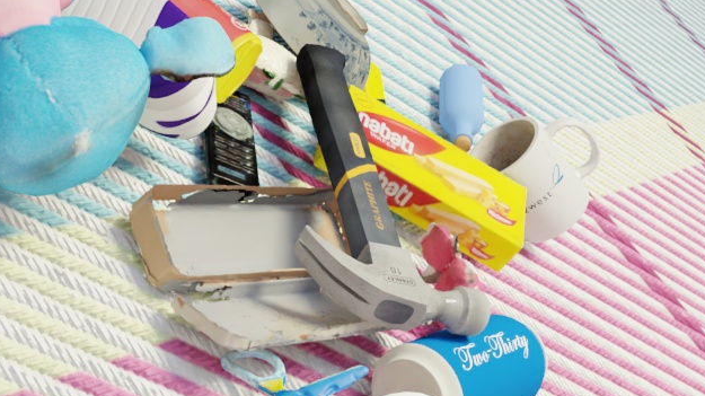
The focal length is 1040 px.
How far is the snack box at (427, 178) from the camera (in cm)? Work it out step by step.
Edge pixels: (349, 93), (525, 199)
Actual size ~ 18.8 cm
Apparent size = sqrt((525 - 349)**2 + (199 - 93)**2) = 205 px
Depth = focal length * actual size / apparent size = 1040 * 18.8 / 205 = 95.4 cm
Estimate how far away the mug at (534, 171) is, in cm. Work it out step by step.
Edge pixels: (503, 122), (569, 228)
Actual size ~ 12.4 cm
Apparent size = sqrt((569 - 503)**2 + (228 - 122)**2) = 125 px
Depth = focal length * actual size / apparent size = 1040 * 12.4 / 125 = 103.2 cm
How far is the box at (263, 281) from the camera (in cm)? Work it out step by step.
Edge pixels: (131, 210), (381, 328)
Actual size ~ 20.4 cm
Apparent size = sqrt((381 - 131)**2 + (328 - 210)**2) = 276 px
Depth = focal length * actual size / apparent size = 1040 * 20.4 / 276 = 76.9 cm
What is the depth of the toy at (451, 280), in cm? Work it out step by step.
Edge pixels: (428, 229), (477, 333)
Actual size ~ 9.8 cm
Apparent size = sqrt((477 - 428)**2 + (333 - 229)**2) = 115 px
Depth = focal length * actual size / apparent size = 1040 * 9.8 / 115 = 88.6 cm
